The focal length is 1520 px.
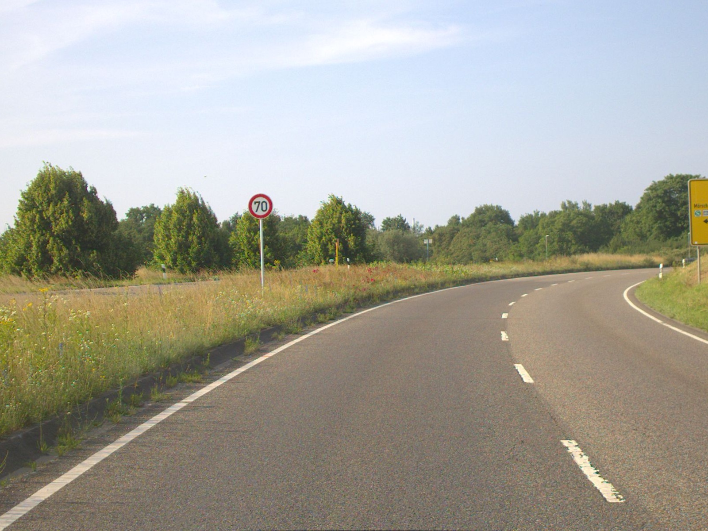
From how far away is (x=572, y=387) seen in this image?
17.9 meters

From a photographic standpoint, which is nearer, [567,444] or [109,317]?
[567,444]

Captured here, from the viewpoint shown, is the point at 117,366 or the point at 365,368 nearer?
the point at 117,366

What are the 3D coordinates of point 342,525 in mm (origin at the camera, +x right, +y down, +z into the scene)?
(-66, 1496, 8808)

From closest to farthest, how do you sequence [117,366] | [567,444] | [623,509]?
[623,509] < [567,444] < [117,366]

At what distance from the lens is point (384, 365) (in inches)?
824

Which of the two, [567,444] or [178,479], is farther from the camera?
[567,444]

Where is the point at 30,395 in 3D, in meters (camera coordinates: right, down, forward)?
(-2.67, 1.07, 12.53)

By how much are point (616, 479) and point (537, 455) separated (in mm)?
1298

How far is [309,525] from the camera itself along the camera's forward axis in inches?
344

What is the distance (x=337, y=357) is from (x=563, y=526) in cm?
1370

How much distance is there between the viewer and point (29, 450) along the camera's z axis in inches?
437

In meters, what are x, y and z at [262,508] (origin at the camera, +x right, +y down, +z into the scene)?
(-0.55, 1.46, 9.18)

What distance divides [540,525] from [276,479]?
235cm

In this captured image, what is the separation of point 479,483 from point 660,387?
8.02m

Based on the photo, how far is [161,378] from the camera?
1706 centimetres

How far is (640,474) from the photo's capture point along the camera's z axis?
10.9m

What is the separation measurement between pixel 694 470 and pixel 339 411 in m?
4.71

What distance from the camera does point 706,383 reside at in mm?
18718

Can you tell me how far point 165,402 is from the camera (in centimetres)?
1543

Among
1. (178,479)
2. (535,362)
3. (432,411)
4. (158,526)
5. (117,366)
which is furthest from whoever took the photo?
(535,362)

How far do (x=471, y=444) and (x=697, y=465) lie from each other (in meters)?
1.97

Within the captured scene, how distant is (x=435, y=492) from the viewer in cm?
999
